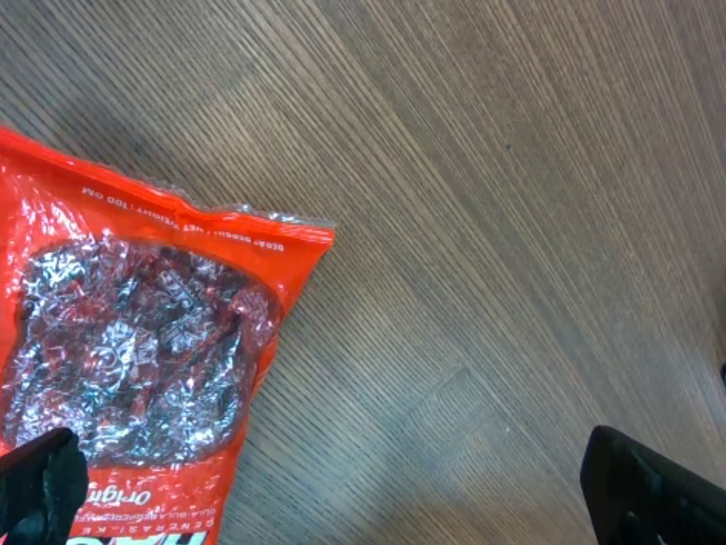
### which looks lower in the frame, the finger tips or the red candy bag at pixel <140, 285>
the finger tips

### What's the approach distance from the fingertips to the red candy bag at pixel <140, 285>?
0.066 metres

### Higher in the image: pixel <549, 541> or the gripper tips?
the gripper tips

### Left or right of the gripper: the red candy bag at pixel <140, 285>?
left

